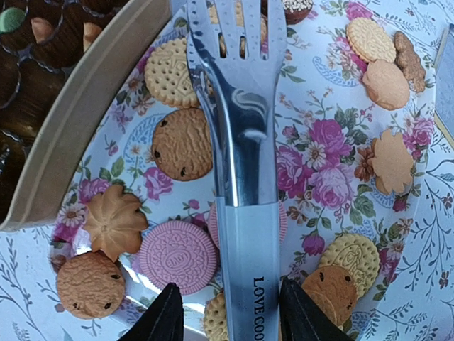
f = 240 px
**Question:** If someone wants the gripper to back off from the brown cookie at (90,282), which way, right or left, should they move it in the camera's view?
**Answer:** right

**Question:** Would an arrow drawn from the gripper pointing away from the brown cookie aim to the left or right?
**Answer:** right

